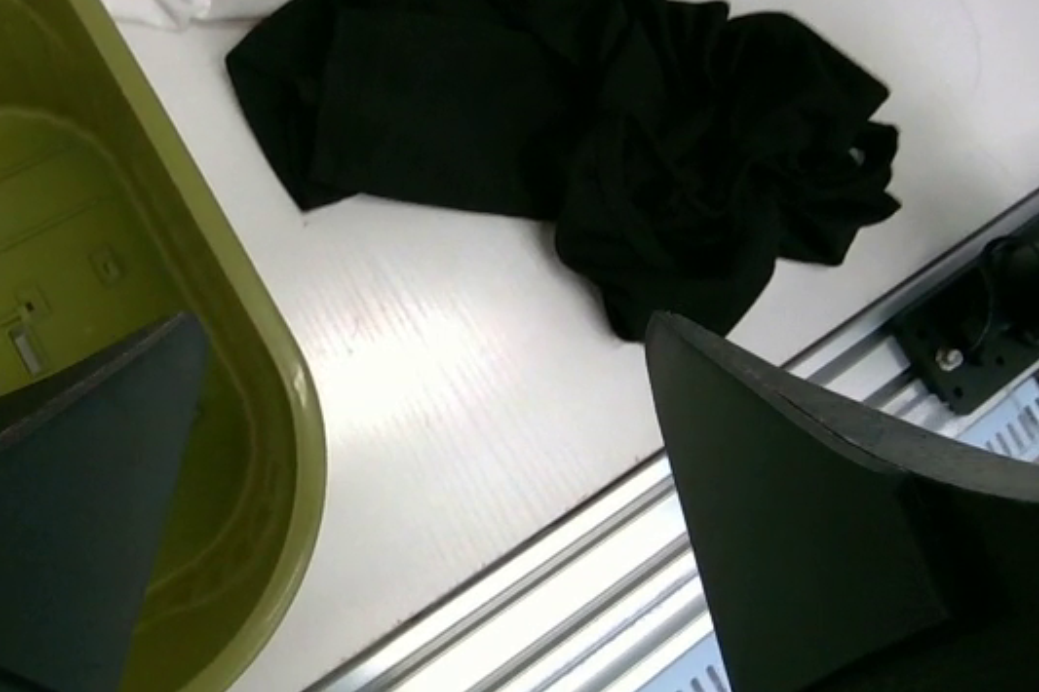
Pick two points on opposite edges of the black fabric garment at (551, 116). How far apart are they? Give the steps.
True size ≈ 35.9 cm
Edge pixels: (281, 11), (855, 235)
Apparent size = √((855 − 281)² + (235 − 11)²) = 616 px
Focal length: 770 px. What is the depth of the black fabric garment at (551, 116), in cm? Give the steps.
Depth = focal length × true size ÷ apparent size = 770 × 35.9 ÷ 616 = 44.9 cm
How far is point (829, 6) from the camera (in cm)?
52.5
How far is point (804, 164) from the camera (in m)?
0.438
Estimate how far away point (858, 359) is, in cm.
46.3
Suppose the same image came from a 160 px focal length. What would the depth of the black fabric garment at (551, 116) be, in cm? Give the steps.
Depth = focal length × true size ÷ apparent size = 160 × 35.9 ÷ 616 = 9.3 cm
